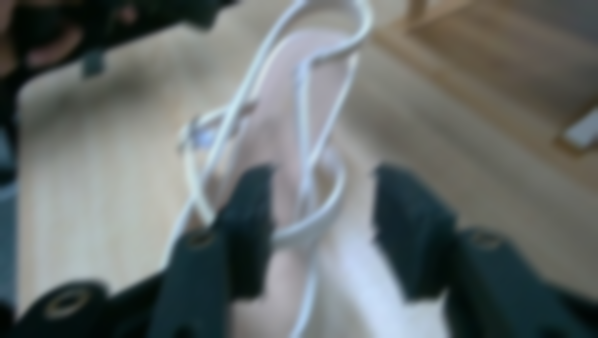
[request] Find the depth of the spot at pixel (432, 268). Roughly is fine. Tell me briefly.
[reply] About 7 cm from the camera.
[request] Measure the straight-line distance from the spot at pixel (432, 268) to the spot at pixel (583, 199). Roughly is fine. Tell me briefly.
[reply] About 16 cm, straight-line.
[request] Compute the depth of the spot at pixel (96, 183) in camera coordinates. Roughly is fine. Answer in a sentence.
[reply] It's 21 cm away.
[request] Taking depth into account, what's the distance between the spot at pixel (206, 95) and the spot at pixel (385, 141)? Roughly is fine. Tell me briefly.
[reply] Approximately 15 cm.
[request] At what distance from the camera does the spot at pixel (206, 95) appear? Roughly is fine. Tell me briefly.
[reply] About 26 cm.
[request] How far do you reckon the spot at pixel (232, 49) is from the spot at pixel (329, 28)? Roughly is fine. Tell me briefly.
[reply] Close to 10 cm.
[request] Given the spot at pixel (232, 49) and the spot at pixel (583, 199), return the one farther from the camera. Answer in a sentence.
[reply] The spot at pixel (232, 49) sits farther back.
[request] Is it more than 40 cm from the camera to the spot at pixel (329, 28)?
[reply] no
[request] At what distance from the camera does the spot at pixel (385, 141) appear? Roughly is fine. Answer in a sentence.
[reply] I'd estimate 21 cm.
